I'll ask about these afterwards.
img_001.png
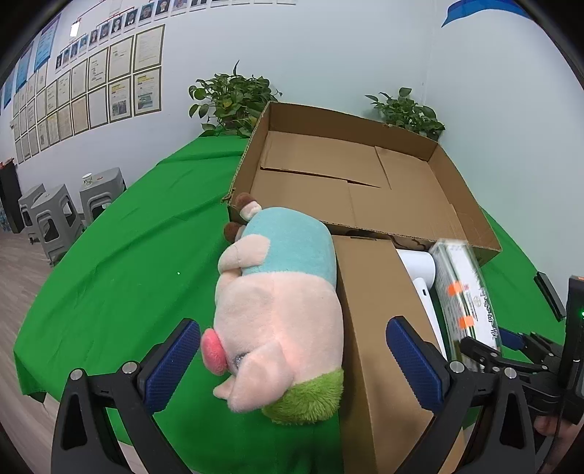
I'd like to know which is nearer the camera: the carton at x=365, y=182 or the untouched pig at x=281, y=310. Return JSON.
{"value": "untouched pig"}

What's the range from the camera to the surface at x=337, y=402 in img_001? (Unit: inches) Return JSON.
{"value_in": 5.0}

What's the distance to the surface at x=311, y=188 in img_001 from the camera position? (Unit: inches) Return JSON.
{"value_in": 14.8}

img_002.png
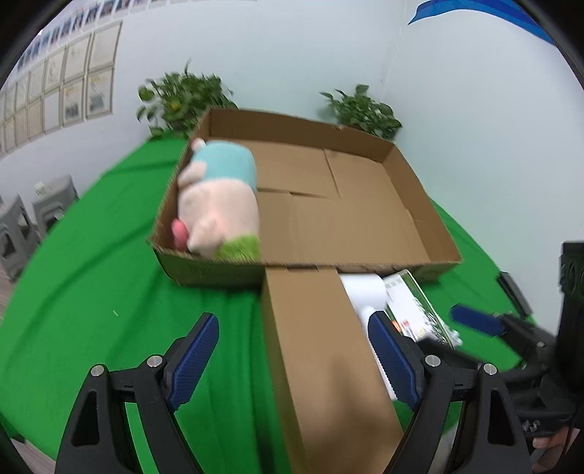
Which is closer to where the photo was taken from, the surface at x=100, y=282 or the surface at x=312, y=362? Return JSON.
{"value": "surface at x=312, y=362"}

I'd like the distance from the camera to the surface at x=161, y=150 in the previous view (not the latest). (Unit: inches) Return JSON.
{"value_in": 48.6}

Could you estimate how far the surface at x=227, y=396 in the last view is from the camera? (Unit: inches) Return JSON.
{"value_in": 7.0}

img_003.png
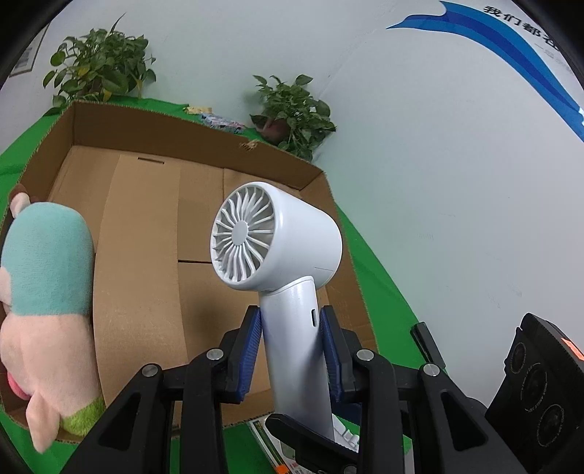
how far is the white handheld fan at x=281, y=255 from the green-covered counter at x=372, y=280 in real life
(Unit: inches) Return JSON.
{"value_in": 21.9}

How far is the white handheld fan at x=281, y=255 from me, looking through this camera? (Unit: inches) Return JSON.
{"value_in": 3.6}

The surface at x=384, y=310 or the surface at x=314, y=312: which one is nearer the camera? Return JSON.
{"value": "surface at x=314, y=312"}

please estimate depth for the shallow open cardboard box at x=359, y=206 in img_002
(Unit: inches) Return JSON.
{"value_in": 16.4}

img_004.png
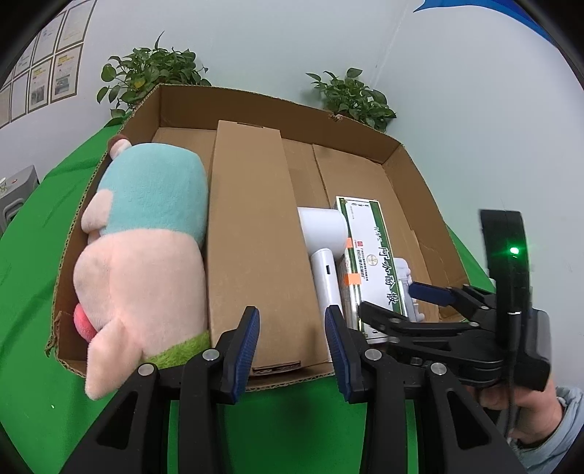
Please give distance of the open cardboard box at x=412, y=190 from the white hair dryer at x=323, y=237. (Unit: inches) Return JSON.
{"value_in": 10.1}

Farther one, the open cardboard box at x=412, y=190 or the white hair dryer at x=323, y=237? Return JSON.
{"value": "open cardboard box"}

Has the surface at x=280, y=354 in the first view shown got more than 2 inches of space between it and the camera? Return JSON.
{"value": true}

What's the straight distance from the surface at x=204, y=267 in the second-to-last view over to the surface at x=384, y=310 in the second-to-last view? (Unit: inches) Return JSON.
{"value_in": 18.0}

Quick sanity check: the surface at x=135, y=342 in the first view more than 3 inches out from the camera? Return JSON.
{"value": true}

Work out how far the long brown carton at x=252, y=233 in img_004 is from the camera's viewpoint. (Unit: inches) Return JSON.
{"value_in": 6.6}

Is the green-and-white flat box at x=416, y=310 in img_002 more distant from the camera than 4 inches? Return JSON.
{"value": true}

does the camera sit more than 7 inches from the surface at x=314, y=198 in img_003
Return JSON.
{"value": true}

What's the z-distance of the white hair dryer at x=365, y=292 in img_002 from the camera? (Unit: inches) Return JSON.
{"value_in": 9.8}

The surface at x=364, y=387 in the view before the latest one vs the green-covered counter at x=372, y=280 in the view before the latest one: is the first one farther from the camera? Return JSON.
{"value": false}

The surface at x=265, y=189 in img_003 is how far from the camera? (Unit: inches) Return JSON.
{"value_in": 3.8}

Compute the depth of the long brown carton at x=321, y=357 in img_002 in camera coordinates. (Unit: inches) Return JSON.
{"value_in": 6.8}

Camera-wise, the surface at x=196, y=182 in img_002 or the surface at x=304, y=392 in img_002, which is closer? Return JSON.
{"value": "surface at x=304, y=392 in img_002"}

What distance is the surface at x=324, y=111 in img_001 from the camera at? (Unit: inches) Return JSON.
{"value_in": 17.2}

